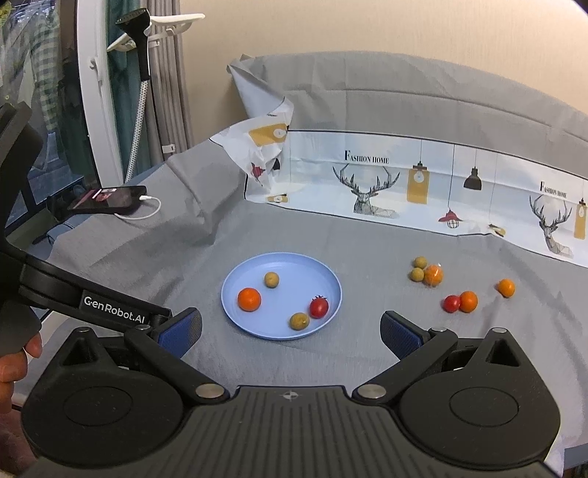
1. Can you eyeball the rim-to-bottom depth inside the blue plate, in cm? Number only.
2
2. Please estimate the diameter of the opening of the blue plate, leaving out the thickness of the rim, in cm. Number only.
18
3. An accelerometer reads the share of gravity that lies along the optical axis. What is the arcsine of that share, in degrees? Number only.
35
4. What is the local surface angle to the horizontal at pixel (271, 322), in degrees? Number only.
2
